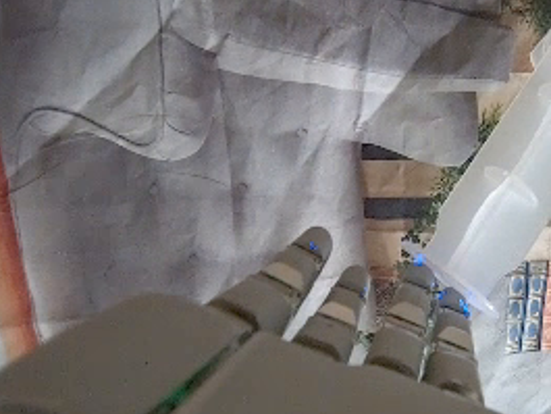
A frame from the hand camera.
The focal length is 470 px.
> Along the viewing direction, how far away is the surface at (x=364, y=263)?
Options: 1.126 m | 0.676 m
0.676 m
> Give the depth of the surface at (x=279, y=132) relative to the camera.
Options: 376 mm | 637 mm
637 mm
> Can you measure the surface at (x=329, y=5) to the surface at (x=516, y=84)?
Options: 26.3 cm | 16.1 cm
26.3 cm
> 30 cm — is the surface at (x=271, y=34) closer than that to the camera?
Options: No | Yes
No
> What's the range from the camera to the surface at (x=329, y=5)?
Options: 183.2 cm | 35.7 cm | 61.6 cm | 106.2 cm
61.6 cm
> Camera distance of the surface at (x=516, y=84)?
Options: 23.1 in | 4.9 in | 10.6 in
23.1 in
